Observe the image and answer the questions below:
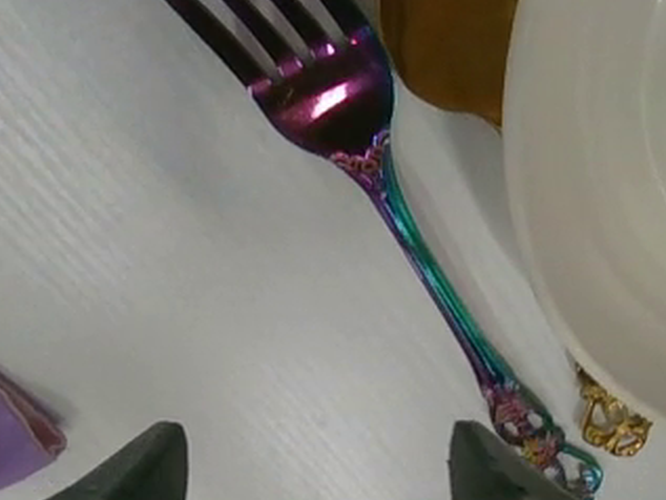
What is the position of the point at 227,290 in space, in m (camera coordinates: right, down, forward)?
(-0.024, 0.010, 0.192)

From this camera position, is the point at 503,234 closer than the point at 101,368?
Yes

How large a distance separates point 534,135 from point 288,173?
2.11 inches

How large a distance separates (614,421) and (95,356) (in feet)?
0.450

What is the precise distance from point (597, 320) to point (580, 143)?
0.123 feet

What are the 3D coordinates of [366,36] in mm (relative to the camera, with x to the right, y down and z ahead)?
(6, -38, 150)

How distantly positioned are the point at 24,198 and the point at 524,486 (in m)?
0.122

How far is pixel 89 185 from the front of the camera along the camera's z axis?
0.574 feet

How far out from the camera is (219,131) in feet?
0.552

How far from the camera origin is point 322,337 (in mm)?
201

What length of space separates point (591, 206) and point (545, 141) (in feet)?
0.099

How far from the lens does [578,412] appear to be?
219 mm

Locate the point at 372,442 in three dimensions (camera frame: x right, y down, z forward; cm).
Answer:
(1.1, 5.3, 22.5)

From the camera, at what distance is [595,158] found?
169 mm

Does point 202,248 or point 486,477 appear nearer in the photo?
point 486,477

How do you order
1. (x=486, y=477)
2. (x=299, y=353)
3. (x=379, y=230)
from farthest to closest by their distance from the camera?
(x=299, y=353) → (x=379, y=230) → (x=486, y=477)

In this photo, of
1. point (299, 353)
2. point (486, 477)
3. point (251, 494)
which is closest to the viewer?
point (486, 477)

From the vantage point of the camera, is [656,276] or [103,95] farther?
[656,276]

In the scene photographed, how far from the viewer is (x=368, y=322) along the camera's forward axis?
198 millimetres

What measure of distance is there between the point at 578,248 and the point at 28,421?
0.473 feet

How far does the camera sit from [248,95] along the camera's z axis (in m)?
0.164

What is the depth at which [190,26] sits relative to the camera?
155 millimetres

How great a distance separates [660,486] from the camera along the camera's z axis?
23.8cm
